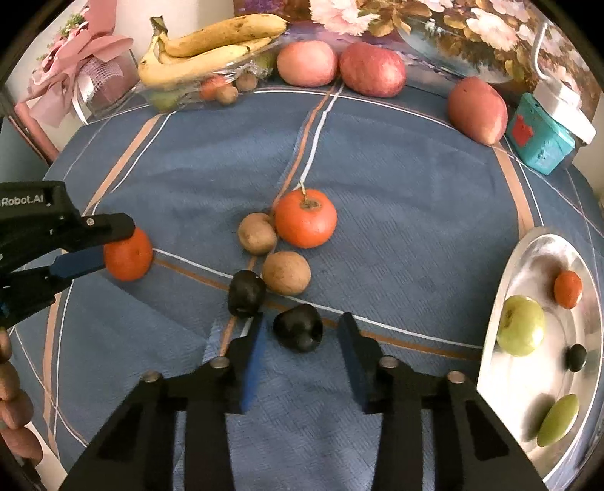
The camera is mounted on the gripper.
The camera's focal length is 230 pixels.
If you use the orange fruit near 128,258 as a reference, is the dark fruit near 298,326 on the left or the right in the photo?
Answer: Right.
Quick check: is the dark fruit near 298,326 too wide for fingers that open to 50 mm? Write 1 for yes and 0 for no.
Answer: 0
